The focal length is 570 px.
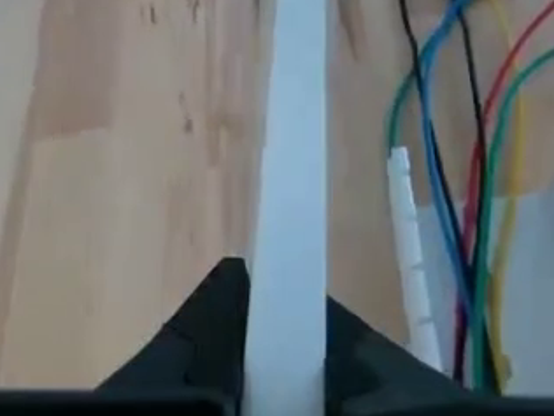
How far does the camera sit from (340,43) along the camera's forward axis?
10.17 inches

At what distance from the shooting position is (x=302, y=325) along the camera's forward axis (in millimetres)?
72

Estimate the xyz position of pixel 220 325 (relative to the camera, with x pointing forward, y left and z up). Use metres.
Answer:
(0.076, 0.008, -0.016)

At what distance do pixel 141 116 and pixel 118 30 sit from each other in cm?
5.8

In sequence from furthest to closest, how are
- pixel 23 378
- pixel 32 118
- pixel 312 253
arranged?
pixel 32 118, pixel 23 378, pixel 312 253

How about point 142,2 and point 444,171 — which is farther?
point 142,2

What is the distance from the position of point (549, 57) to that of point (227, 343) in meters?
0.213

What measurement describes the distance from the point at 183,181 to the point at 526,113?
13.8 cm

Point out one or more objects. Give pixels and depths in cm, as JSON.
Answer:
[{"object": "slotted duct", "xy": [507, 288], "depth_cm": 20.5}]

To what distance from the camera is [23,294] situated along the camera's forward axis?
0.238 metres

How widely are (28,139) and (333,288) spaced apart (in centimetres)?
16.7

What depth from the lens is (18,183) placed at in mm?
261

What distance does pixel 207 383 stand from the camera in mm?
61

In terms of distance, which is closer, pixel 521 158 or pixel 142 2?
pixel 521 158

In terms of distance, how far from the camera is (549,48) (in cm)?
23.7

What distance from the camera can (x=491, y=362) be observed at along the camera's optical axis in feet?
0.640

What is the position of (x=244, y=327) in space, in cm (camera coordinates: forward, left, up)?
(7.6, 0.5, -1.6)

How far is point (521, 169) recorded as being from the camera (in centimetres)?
22.1
